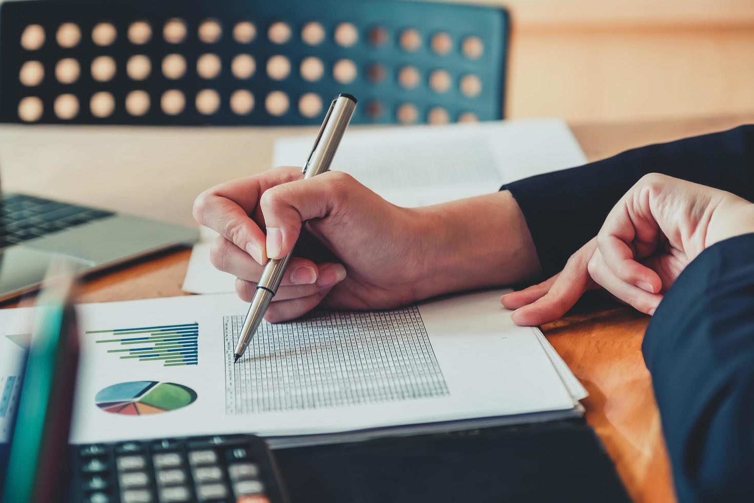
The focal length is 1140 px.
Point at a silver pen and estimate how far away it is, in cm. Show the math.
Pixel: (310, 170)
Endpoints: (233, 362), (348, 95)
Apparent size = √((348 - 233)² + (362 - 95)²) = 291 px
Actual size ≈ 12.8 cm
Distance = focal length × actual size / apparent size = 1140 × 12.8 / 291 = 50.1 cm
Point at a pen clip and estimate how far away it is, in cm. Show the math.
Pixel: (319, 136)
Endpoints: (303, 172), (336, 98)
Apparent size = √((336 - 303)² + (172 - 98)²) = 81 px
Actual size ≈ 3.6 cm
Distance = focal length × actual size / apparent size = 1140 × 3.6 / 81 = 50.7 cm
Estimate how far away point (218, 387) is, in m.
0.447
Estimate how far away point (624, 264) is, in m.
0.479
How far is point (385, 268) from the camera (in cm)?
50.8
